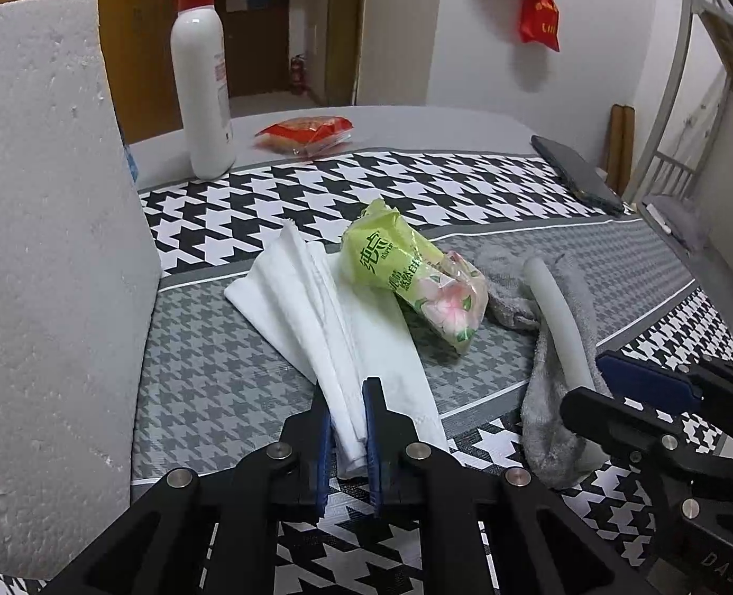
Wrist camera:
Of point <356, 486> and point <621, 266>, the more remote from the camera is point <621, 266>.
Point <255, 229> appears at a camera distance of 19.6 cm.
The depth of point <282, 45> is 262.9 cm.
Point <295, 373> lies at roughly 13.4 cm from the camera.
